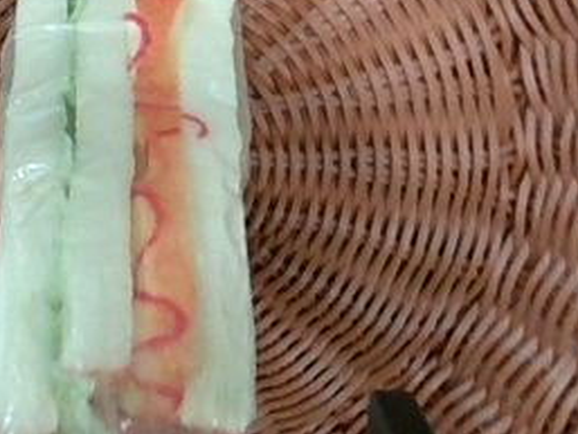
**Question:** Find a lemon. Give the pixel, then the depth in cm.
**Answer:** I can't tell, because I don't see any lemon.

**Question:** Depth check: is the surface at 495,7 in front of the surface at 111,86 from the camera's point of view? Return a boolean.
**Answer:** False

**Question:** Locate the basket and estimate the distance from the camera (cm).
**Answer:** 489,136, 26.2 centimetres

**Question:** Give a pixel on a sandwich, and its distance along the optical axis in cm.
**Answer:** 120,225, 15.8 centimetres

